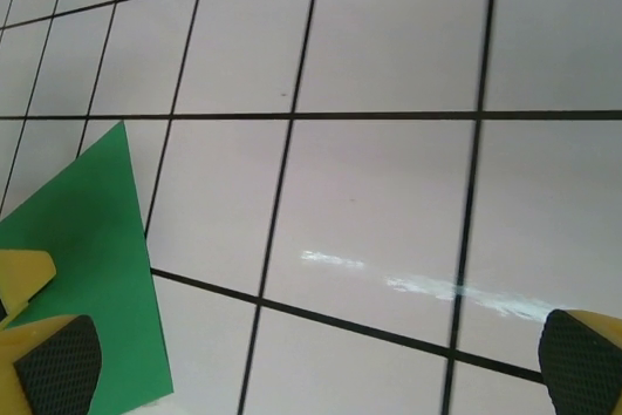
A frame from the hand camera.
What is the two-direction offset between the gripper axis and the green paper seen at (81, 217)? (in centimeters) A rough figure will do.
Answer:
It's 17 cm to the left and 11 cm down in the gripper's frame.
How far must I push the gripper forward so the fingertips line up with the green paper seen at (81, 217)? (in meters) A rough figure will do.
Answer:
0.22 m along the approach axis.
